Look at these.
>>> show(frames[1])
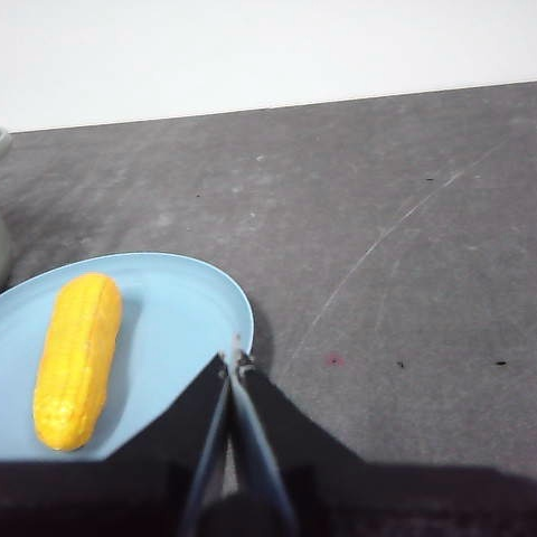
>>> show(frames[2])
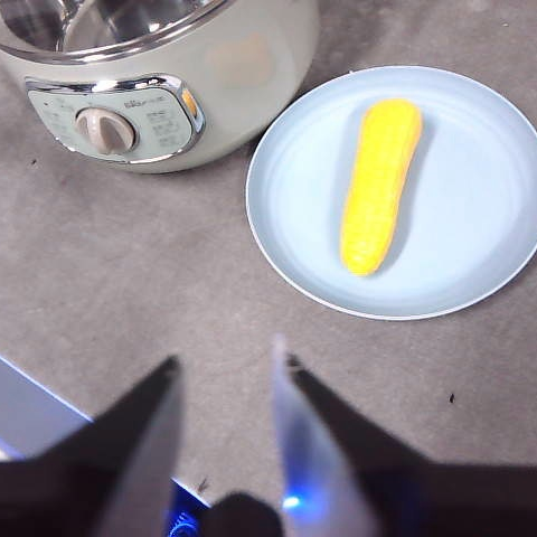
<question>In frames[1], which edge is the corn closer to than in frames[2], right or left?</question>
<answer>left</answer>
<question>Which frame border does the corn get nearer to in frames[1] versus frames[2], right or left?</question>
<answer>left</answer>
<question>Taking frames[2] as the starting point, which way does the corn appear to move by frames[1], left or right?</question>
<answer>left</answer>
